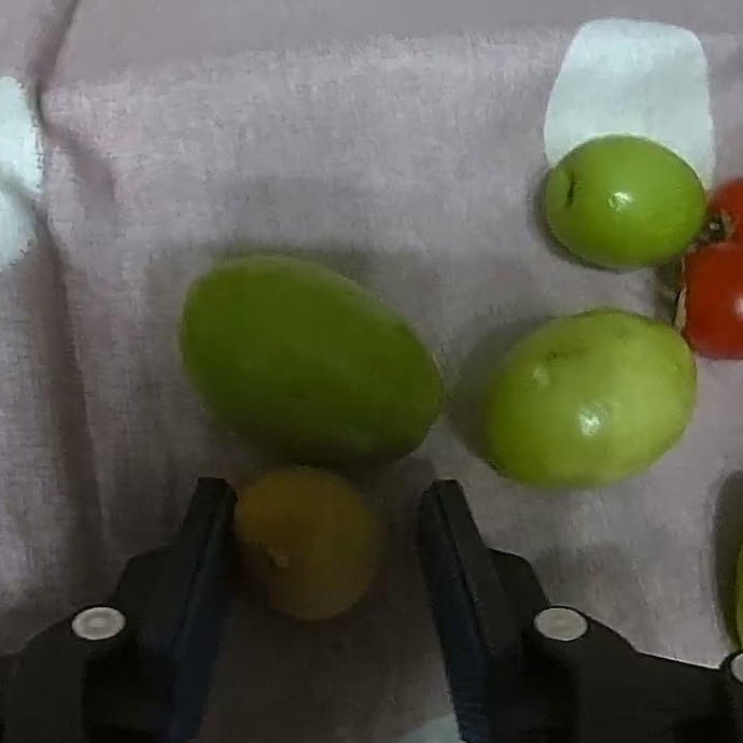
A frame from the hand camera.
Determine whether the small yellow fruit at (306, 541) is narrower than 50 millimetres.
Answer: yep
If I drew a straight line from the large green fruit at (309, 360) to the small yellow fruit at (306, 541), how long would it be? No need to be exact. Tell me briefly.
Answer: The distance is about 30 millimetres.
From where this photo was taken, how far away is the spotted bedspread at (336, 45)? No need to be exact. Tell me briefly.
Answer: Estimated at 156 millimetres.
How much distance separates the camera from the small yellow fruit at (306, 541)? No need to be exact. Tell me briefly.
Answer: Somewhere near 102 millimetres.
